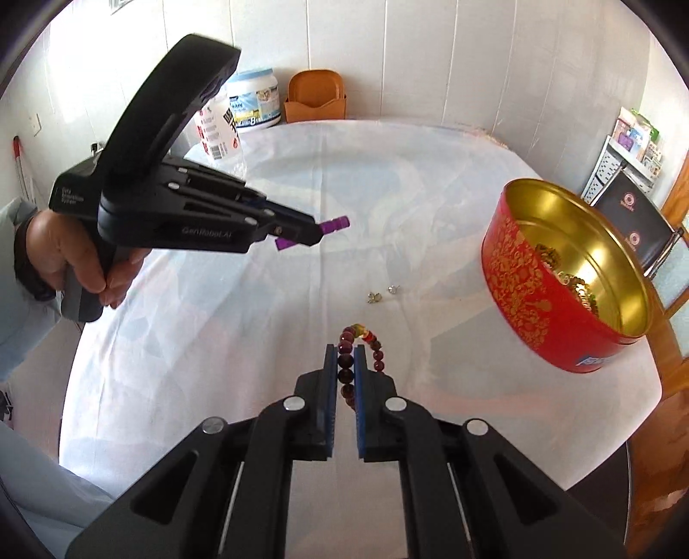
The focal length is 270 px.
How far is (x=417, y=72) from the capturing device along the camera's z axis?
541mm

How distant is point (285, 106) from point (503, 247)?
60.0cm

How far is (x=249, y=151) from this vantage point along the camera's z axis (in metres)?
0.486

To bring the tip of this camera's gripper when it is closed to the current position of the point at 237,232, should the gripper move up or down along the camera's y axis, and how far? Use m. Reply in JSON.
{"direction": "up", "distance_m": 0.062}

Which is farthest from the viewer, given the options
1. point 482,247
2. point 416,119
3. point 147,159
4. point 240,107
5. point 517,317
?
point 416,119

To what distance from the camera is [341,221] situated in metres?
0.206

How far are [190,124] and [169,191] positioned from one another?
2.504 ft

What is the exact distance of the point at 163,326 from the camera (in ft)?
0.784

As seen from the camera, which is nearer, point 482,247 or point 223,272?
point 223,272

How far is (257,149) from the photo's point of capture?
19.28 inches

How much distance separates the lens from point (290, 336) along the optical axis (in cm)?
24.0

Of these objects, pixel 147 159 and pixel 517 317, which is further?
pixel 517 317

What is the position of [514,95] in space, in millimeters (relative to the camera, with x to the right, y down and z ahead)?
(549, -625, 561)

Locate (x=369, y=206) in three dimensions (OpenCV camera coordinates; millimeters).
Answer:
(32, -113, 361)

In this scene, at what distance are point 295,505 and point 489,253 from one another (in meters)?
0.321

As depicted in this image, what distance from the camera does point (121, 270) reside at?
119mm

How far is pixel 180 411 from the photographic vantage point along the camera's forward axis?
0.614ft

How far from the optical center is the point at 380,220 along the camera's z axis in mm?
342

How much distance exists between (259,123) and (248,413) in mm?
607

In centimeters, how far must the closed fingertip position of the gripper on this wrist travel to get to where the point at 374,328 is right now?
11.9

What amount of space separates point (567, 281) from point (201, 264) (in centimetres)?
49.2

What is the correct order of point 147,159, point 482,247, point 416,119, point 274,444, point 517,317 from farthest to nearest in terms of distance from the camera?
1. point 416,119
2. point 482,247
3. point 517,317
4. point 147,159
5. point 274,444

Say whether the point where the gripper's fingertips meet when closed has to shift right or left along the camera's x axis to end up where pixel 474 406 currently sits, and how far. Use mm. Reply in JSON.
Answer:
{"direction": "right", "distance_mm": 111}

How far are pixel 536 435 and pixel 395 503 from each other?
146 mm

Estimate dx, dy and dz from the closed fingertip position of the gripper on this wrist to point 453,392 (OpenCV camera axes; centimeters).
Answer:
(9.3, 5.8, 7.7)

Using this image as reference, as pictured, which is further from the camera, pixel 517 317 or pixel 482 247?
pixel 482 247

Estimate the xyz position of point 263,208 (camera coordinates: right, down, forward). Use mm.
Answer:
(-55, -51, 164)
